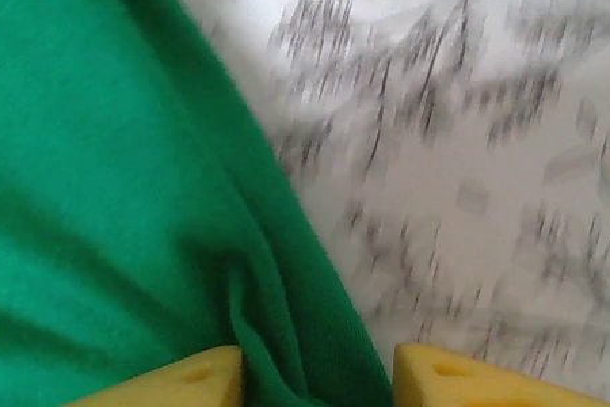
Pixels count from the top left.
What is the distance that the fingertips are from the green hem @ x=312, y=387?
0.005 metres
